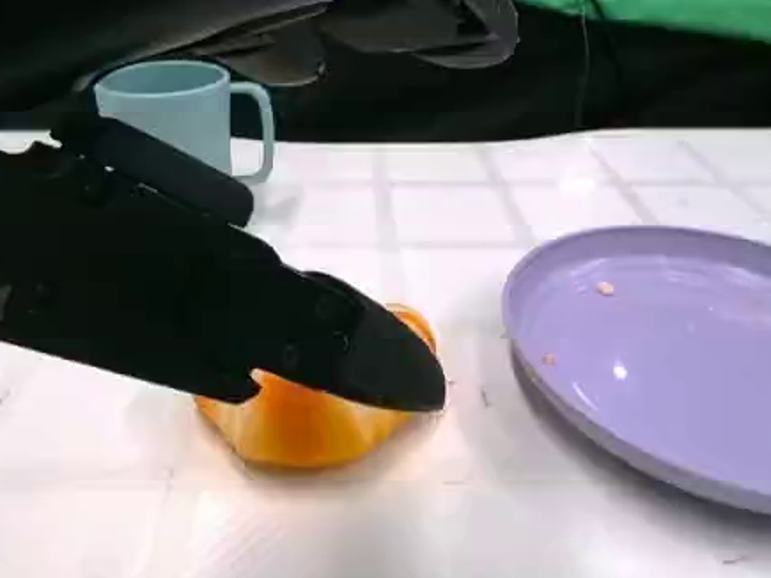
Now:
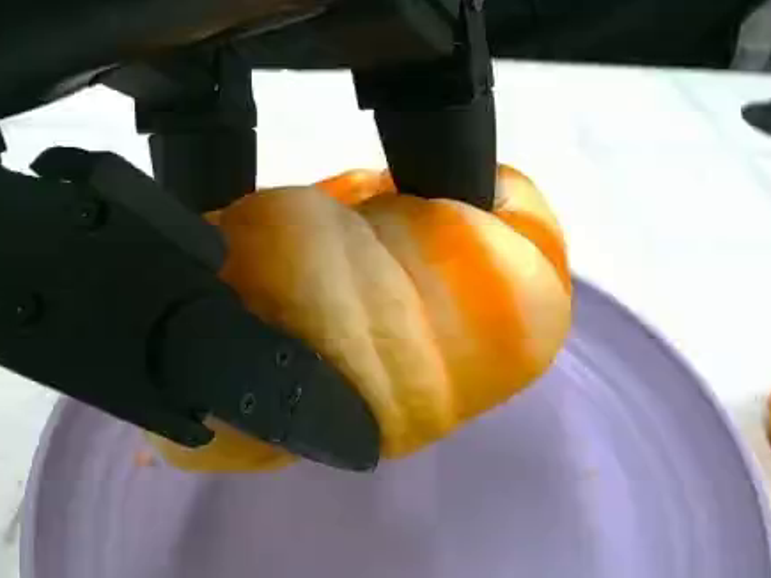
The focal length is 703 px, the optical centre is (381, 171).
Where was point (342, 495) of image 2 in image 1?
[674, 377]
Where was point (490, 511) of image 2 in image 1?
[769, 382]
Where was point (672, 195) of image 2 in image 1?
out of view
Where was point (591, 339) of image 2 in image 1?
out of view
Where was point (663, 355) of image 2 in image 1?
out of view
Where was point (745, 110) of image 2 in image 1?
out of view
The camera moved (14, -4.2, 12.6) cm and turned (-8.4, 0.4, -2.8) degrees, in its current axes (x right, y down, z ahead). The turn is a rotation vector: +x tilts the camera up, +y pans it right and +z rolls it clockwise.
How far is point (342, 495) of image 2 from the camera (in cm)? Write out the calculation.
Same point in image 1: (674, 377)
Lens distortion: small
With the camera's turn undone = (674, 377) rotated by (8.4, -0.4, 2.8) degrees = (651, 282)
Parallax in x = 651 - 342 = 309 px
Pixels from centre = 651 - 381 = 270 px
Depth = (focal length · move right - pixels from centre · move ahead) / parallax = (703 · 14 - 270 · 12.6) / 309 = (9842 - 3402) / 309 = 6440 / 309 = 20.8 cm
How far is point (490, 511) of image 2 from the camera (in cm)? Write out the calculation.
Same point in image 1: (769, 382)
Lens distortion: small
With the camera's turn undone = (769, 382) rotated by (8.4, -0.4, 2.8) degrees = (742, 291)
Parallax in x = 742 - 490 = 252 px
Pixels from centre = 742 - 381 = 361 px
Depth = (focal length · move right - pixels from centre · move ahead) / parallax = (703 · 14 - 361 · 12.6) / 252 = (9842 - 4548.6) / 252 = 5293.4 / 252 = 21.0 cm
